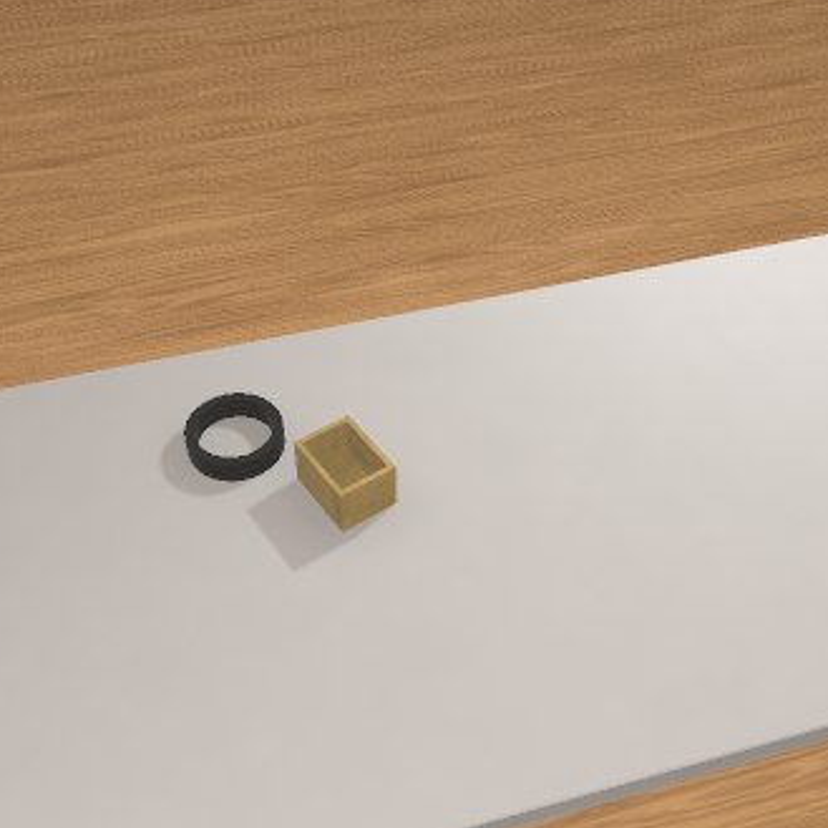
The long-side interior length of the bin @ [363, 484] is 2.7 inches.
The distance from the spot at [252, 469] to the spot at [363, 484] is 5.0 inches.
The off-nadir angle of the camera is 44 deg.
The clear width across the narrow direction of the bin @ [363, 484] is 1.9 inches.
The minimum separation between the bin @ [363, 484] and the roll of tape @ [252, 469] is 1.1 inches.
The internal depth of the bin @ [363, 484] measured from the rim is 1.8 inches.
